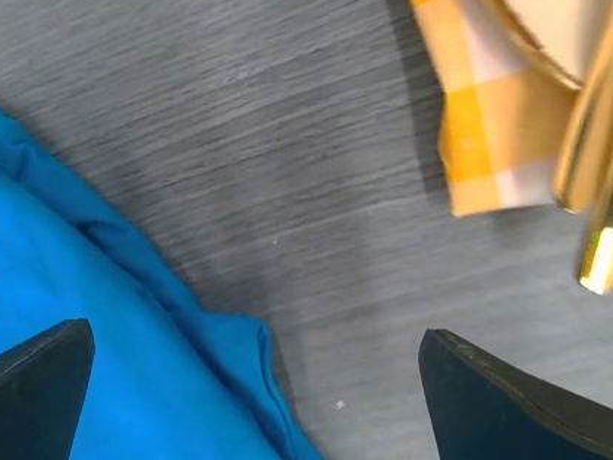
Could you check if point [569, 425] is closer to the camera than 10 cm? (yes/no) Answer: yes
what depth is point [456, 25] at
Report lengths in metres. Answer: Looks like 0.163 m.
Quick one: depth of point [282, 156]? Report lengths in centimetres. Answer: Looks like 19.4 cm.
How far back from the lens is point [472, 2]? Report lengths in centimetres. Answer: The camera is 16.1 cm from point [472, 2].
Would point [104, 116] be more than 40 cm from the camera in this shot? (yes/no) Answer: no
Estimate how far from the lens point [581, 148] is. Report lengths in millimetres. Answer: The camera is 156 mm from point [581, 148].
